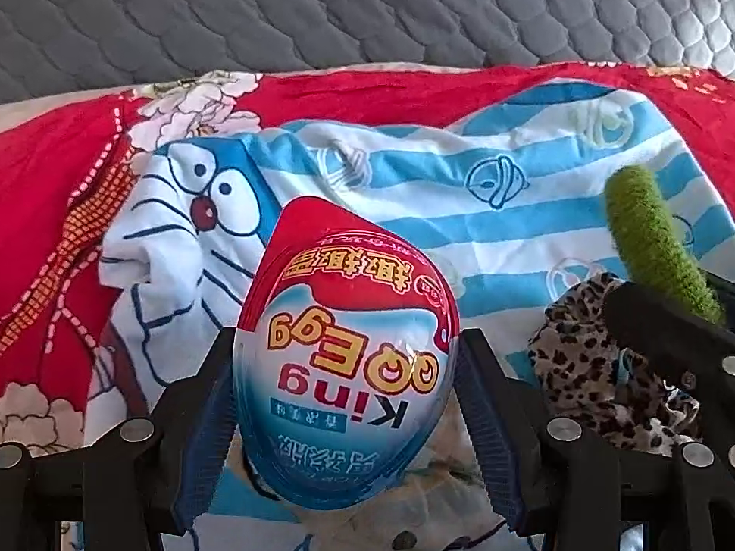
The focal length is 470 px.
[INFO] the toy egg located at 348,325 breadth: 4.8 centimeters
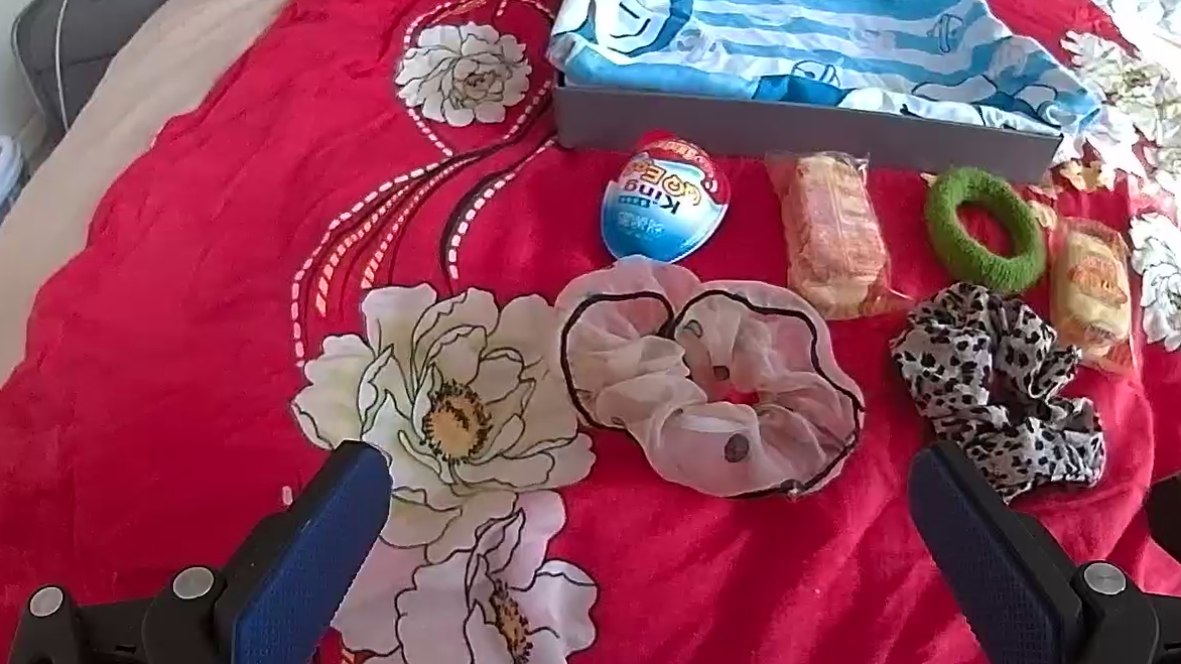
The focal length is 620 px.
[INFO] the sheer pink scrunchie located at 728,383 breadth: 7.0 centimeters
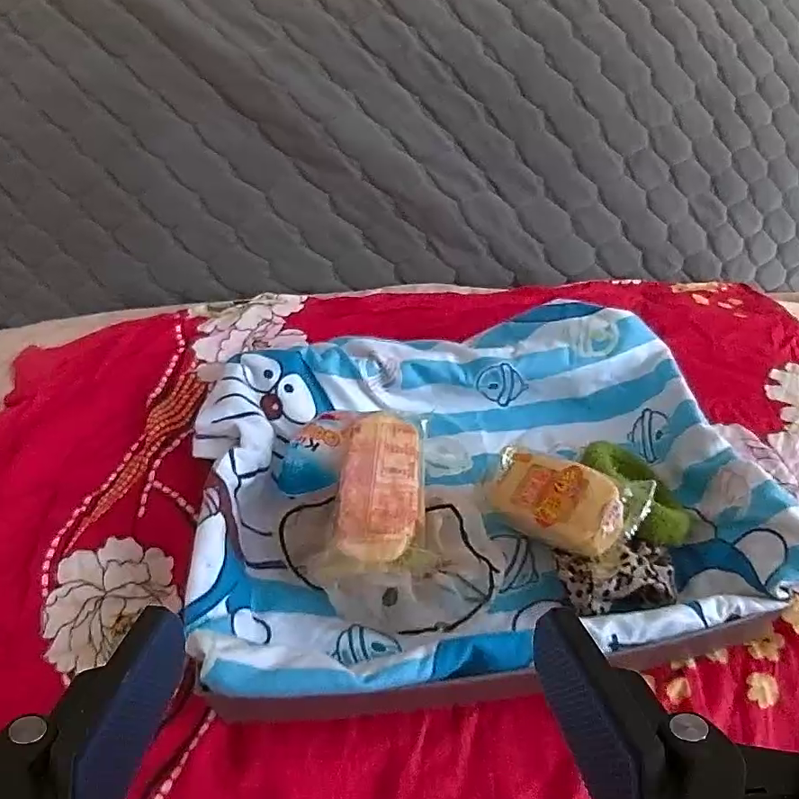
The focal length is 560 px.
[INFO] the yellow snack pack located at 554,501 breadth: 4.5 centimeters
